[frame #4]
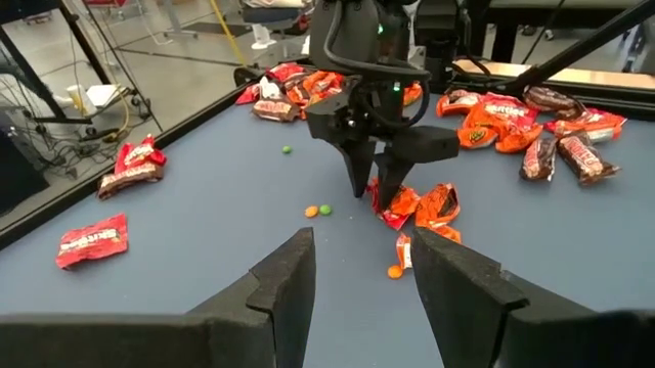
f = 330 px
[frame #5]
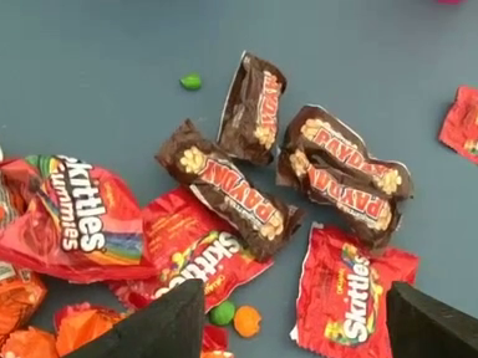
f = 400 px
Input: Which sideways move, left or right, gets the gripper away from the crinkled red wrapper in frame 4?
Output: Right.
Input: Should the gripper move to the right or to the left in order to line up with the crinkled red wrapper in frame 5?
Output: Right.
